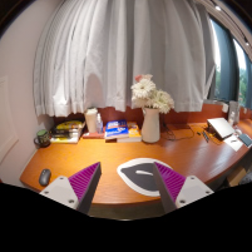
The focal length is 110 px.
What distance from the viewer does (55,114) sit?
54.2 centimetres

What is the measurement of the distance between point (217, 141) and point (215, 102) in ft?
1.516

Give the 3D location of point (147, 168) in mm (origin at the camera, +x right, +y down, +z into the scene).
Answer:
(98, 197, 473)

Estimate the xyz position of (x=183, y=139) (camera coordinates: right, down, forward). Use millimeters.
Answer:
(394, 98, 675)

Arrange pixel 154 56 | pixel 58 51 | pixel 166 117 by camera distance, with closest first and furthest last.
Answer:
pixel 58 51 < pixel 154 56 < pixel 166 117

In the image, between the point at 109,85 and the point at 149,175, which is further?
the point at 109,85

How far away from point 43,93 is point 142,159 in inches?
29.00

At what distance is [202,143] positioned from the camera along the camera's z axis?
0.615 meters

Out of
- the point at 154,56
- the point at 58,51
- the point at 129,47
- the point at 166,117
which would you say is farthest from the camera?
the point at 166,117

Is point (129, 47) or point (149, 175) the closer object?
point (149, 175)

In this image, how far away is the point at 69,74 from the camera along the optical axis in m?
0.497

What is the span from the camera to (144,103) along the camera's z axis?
22.05 inches

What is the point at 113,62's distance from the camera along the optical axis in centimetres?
63.2

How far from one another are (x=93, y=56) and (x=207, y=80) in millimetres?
907

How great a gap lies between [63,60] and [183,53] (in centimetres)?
74.8

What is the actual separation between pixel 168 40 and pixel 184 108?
0.501 meters

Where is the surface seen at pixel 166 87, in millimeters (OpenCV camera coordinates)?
(292, -279, 723)

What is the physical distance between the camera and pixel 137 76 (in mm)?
545

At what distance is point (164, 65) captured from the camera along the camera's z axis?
2.186 feet

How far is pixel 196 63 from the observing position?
568 millimetres

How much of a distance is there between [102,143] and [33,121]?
49.8 cm

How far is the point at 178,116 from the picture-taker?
86.4cm
